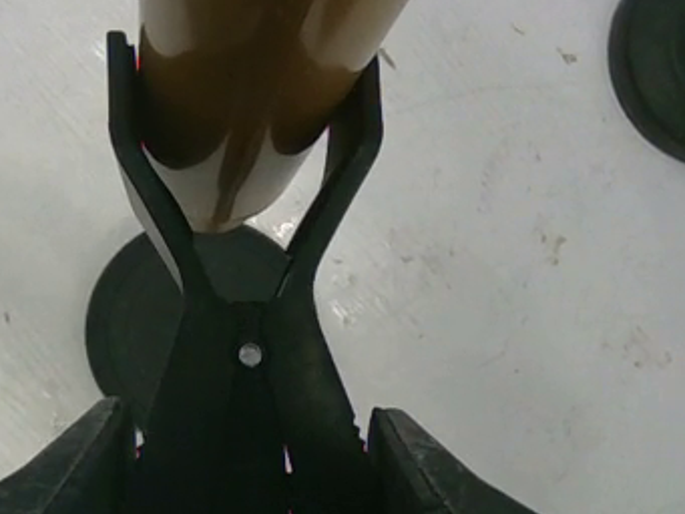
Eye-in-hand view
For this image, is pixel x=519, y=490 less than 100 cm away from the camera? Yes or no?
yes
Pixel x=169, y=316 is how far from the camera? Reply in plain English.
Estimated at 41.1 cm.
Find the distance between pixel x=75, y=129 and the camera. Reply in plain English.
Roughly 41.7 cm from the viewpoint.
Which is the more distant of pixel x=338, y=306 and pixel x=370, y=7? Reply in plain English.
Pixel x=338, y=306, it's more distant.
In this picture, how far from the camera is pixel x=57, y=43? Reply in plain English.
About 41.9 cm from the camera.
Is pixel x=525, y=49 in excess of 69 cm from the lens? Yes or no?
no
